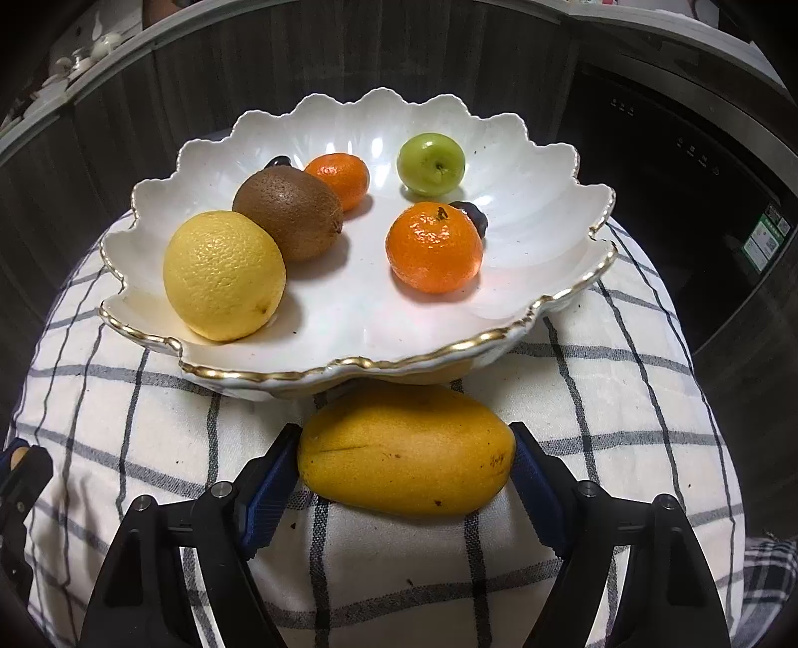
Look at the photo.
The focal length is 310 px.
Which one is closer up, the scalloped bowl at x=548, y=165 or the lemon at x=224, y=274?
A: the scalloped bowl B: the lemon
B
Set the gripper width for the mandarin at x=434, y=246: how wide is it?
A: 2.1 centimetres B: 4.7 centimetres C: 1.4 centimetres D: 3.1 centimetres
B
Who's closer to the camera, the mandarin at x=434, y=246 or the mango at x=407, y=456?
A: the mandarin B: the mango
B
